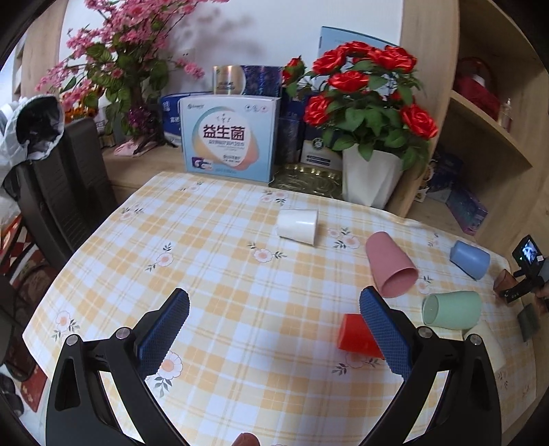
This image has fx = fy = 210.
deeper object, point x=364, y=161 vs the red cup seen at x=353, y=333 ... point x=364, y=161
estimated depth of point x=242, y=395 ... 183 millimeters
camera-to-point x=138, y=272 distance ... 290 millimeters
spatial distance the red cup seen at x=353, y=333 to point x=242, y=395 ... 147 millimeters
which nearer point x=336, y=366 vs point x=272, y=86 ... point x=336, y=366
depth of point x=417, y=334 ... 64 millimeters
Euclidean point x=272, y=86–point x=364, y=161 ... 340 millimeters
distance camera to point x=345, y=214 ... 456 millimeters
